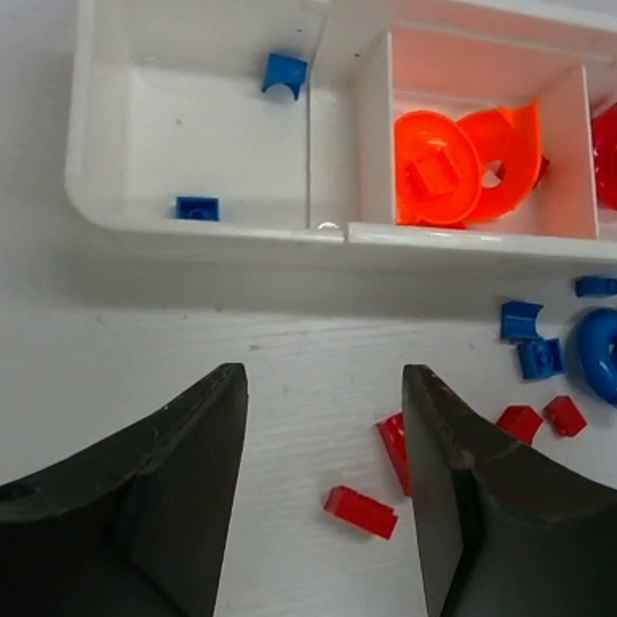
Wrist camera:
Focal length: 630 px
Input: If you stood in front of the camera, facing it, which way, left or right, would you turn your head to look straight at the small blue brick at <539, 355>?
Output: left
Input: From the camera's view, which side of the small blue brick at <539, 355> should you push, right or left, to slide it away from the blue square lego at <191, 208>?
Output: left
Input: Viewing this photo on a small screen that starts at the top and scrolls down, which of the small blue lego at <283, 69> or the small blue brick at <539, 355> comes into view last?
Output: the small blue brick
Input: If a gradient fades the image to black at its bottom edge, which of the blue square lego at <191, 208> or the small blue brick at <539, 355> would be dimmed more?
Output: the small blue brick
